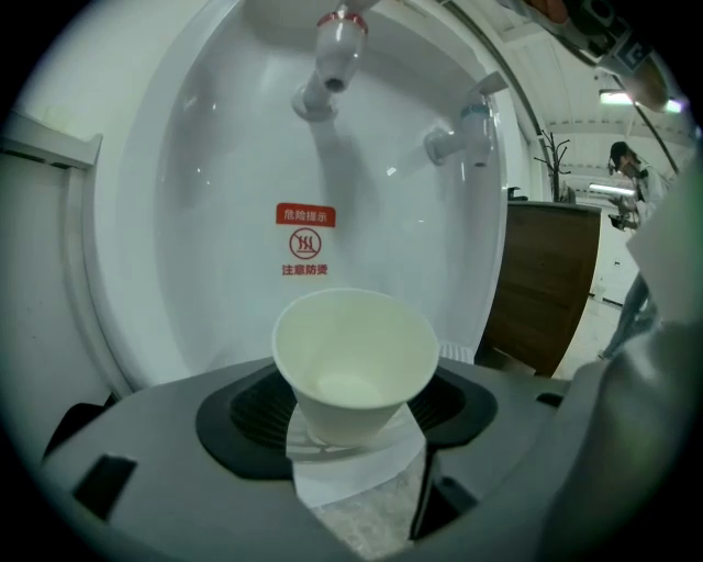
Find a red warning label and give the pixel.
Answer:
(304, 242)

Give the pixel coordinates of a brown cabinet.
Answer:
(544,285)

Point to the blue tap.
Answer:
[466,132]

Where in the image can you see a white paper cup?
[354,356]

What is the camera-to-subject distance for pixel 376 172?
0.336 meters

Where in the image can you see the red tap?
[335,55]

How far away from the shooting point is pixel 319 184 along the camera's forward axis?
0.957 ft
